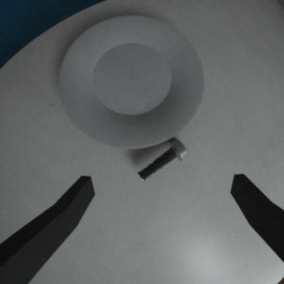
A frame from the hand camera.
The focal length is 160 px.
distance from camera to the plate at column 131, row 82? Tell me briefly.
Somewhere near 15.3 centimetres.

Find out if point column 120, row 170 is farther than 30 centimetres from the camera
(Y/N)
N.

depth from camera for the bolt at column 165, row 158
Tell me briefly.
14.7 centimetres or so.

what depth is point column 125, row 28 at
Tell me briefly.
Its depth is about 14.3 centimetres.

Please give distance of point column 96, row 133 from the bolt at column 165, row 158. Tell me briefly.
Close to 6.8 centimetres.

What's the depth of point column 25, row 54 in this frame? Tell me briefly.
Looks like 14.3 centimetres.

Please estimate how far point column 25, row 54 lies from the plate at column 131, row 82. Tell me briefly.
It's about 14.7 centimetres.

